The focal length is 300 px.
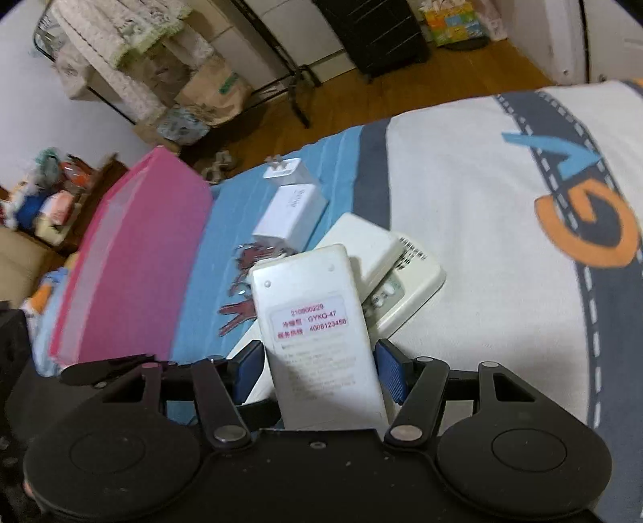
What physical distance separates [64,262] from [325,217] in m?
1.309

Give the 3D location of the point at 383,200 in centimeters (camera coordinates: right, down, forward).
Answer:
(5.1, -6.1, 22.3)

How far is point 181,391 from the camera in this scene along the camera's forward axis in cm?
8.3

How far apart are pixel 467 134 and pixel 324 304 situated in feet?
0.640

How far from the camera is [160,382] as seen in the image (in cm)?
7.6

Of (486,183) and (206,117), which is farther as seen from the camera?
(206,117)

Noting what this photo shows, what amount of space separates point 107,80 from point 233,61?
2.374ft

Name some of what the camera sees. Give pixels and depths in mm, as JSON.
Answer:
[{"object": "cream remote", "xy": [318, 334], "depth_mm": 132}]

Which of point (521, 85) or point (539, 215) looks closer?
point (539, 215)

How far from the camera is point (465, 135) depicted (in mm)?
208

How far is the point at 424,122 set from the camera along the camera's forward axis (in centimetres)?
24.3

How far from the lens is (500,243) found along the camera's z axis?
154 millimetres

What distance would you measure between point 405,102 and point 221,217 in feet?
3.161

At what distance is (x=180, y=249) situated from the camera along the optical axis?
33.3 cm

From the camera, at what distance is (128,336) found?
258 millimetres

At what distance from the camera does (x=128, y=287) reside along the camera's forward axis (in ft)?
0.875

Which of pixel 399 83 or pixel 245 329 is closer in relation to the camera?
pixel 245 329

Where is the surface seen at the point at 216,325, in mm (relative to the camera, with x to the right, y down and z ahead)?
(-94, 43, 268)
